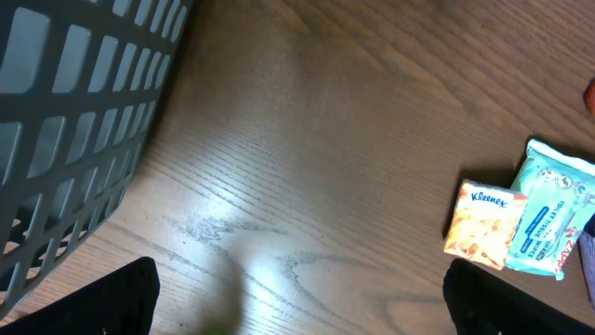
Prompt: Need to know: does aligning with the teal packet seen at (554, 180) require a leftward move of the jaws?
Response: No.

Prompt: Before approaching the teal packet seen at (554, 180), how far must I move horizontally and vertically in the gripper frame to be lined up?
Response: Go 23.7 cm right and 6.1 cm down.

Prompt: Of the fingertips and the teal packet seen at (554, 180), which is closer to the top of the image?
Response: The teal packet seen at (554, 180) is closer to the top edge than the fingertips.

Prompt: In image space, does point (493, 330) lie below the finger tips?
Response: Yes.

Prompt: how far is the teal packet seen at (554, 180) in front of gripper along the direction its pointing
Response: Roughly 17.4 cm ahead of the tips.

